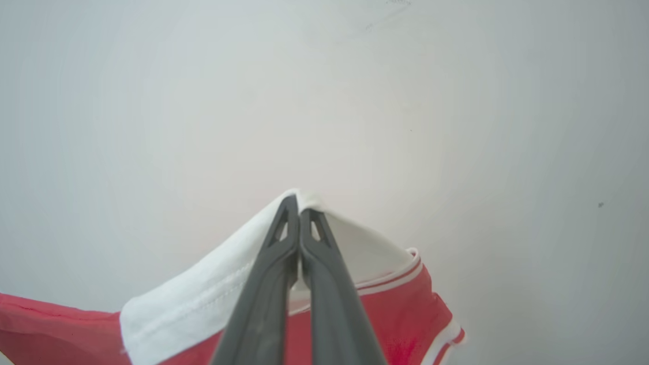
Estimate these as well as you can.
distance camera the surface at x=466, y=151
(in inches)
13.1
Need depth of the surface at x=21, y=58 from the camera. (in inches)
15.7
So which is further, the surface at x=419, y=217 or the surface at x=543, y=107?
surface at x=419, y=217
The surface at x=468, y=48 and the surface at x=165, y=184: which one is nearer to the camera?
surface at x=468, y=48
